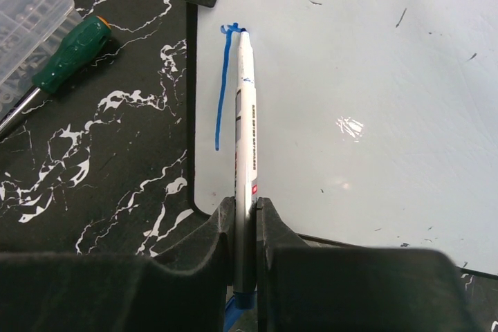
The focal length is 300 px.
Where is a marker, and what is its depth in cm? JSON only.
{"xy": [246, 162], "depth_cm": 13.1}
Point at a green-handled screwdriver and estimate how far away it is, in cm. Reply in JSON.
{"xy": [84, 41], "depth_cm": 27.7}
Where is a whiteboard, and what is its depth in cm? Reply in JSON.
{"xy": [407, 102], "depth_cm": 16.0}
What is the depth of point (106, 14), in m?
0.31
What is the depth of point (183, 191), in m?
0.28
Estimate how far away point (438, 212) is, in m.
0.21
